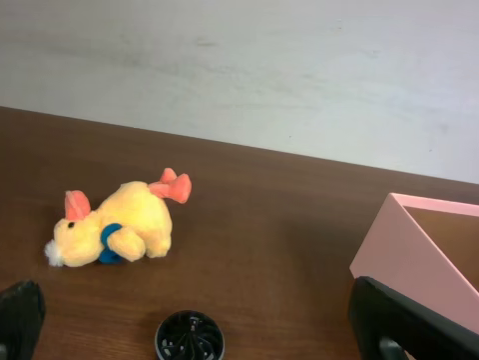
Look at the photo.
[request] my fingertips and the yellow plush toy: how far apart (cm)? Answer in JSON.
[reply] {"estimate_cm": 21.8}
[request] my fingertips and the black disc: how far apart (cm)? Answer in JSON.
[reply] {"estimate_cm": 16.3}
